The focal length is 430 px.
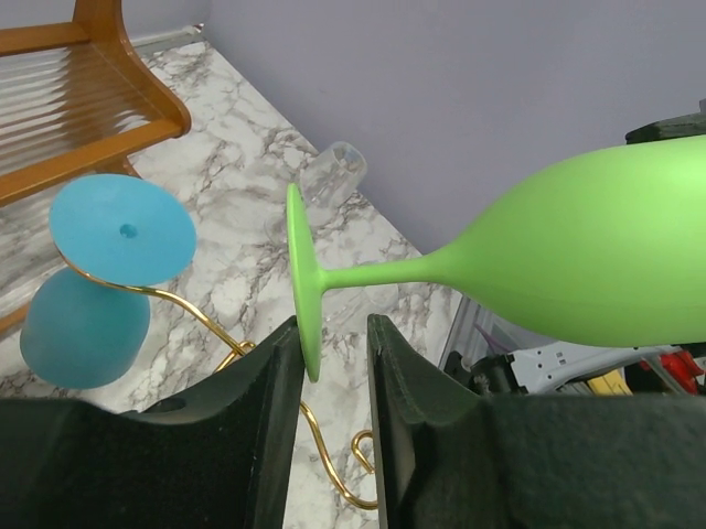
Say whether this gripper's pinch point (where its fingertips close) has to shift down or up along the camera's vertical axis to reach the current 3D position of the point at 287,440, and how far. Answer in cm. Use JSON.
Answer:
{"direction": "down", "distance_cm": 2.4}

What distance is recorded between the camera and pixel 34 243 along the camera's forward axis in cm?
45.3

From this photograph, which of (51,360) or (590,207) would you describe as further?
(51,360)

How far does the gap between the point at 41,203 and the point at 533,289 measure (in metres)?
0.535

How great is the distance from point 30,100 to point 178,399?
0.435 meters

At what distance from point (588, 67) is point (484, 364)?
46.0cm

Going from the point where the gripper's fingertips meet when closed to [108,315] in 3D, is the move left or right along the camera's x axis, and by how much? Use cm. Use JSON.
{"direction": "left", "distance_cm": 15.9}

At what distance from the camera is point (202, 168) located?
2.115ft

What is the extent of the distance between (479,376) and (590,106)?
0.443 m

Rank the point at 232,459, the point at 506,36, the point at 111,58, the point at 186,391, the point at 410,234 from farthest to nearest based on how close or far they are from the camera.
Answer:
the point at 410,234, the point at 506,36, the point at 111,58, the point at 186,391, the point at 232,459

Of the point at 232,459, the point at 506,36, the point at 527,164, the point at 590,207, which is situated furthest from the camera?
the point at 527,164

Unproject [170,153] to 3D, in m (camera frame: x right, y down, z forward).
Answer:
(-0.270, -0.169, 0.623)

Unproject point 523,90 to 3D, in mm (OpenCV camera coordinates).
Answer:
(264, -285, 681)

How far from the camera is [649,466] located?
30 mm

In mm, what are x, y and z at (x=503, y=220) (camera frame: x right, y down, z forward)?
(52, -18, 154)

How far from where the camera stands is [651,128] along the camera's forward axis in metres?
0.177

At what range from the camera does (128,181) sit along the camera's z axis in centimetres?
25.5

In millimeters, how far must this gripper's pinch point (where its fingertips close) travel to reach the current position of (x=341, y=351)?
495

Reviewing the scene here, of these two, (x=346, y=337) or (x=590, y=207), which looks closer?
(x=590, y=207)

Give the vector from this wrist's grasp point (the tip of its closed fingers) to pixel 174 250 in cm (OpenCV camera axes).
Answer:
(-10.0, -3.0, 10.4)

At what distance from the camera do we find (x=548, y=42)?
2.071 ft

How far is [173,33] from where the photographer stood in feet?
2.478

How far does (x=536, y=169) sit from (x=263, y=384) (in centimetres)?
75.6

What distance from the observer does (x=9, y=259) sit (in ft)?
1.417

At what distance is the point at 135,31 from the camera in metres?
0.679

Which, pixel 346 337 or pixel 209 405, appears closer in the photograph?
pixel 209 405

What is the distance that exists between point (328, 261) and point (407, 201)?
25.2 centimetres
